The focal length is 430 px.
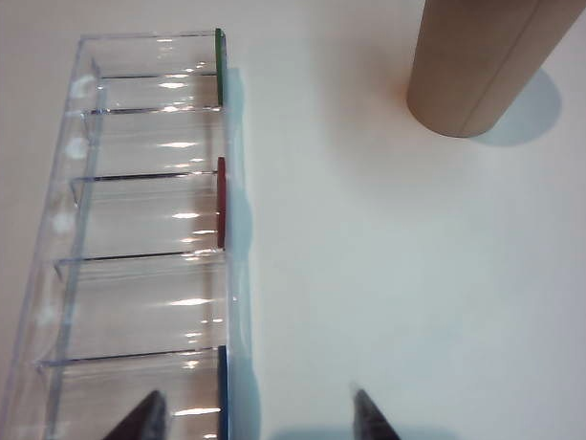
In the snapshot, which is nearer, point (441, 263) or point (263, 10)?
point (441, 263)

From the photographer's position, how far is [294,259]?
7.90 inches

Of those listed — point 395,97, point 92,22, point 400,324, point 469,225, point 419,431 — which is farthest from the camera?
point 92,22

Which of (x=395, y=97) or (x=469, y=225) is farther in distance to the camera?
(x=395, y=97)

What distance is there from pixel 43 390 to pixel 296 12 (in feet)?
0.845

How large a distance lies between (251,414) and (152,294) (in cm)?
6.6

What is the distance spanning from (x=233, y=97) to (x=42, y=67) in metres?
0.114

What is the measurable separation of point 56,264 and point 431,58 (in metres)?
0.200

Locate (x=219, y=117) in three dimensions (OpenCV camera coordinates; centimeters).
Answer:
(-4.1, -5.7, 24.1)

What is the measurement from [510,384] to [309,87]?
18.3 cm

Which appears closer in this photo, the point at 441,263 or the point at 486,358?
the point at 486,358

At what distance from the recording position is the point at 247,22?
28.5 cm

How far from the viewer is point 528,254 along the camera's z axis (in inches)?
8.09

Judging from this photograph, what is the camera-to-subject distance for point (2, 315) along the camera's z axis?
185 mm

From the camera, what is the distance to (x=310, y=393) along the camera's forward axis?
0.173 metres

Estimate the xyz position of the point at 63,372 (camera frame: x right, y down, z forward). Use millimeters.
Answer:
(-90, 60, 174)

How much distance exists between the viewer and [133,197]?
0.212 metres

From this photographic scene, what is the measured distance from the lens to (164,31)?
0.279 meters

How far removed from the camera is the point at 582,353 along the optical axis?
18.2 cm

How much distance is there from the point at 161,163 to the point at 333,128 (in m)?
0.094

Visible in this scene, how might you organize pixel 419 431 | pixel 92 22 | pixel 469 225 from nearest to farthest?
pixel 419 431
pixel 469 225
pixel 92 22

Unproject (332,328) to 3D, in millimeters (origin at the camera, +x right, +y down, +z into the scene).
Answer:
(17, 46, 186)

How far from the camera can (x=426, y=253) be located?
205 mm
